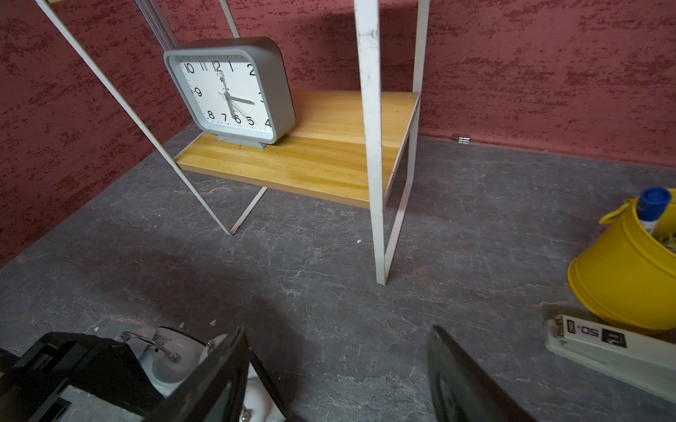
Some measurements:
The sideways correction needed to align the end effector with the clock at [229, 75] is 12.1 centimetres to the left.
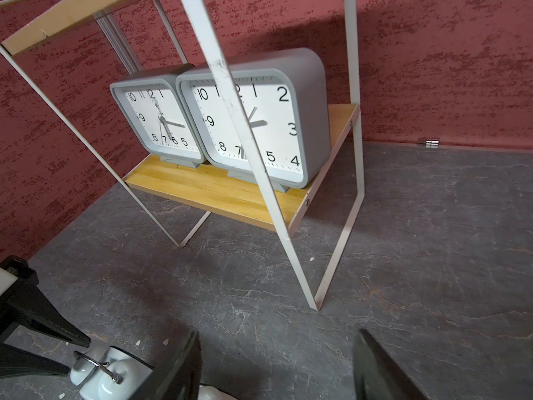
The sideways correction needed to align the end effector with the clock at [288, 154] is 1.2 centimetres to the right.
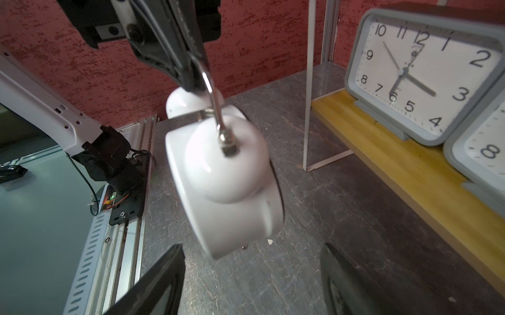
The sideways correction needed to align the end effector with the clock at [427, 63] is 17.3 centimetres to the right.
